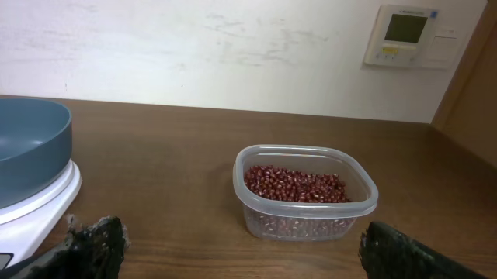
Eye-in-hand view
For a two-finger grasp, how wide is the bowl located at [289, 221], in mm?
I'd put it at 155 mm.
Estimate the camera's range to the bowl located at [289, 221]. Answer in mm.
Approximately 268 mm.
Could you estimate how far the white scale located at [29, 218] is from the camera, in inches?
Maybe 10.3 in.
